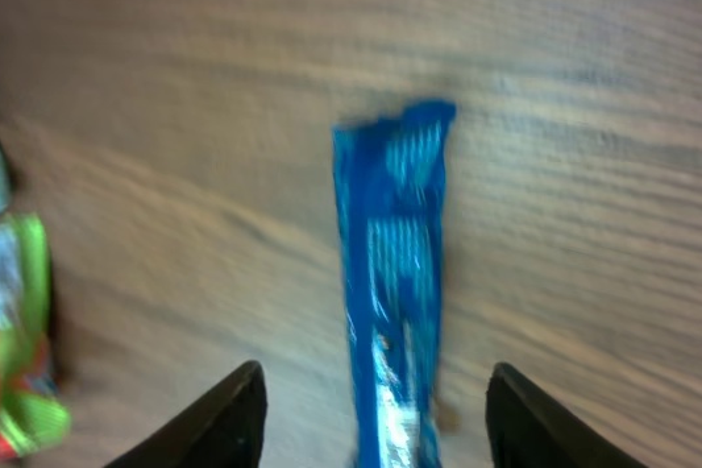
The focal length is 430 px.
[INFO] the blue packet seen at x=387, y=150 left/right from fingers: Right by 0.5 cm
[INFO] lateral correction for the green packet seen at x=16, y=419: Left
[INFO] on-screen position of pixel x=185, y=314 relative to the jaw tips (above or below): Above
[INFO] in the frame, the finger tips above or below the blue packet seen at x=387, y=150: Below
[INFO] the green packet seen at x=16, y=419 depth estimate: 21.7 cm
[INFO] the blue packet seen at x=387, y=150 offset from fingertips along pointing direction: 11.2 cm
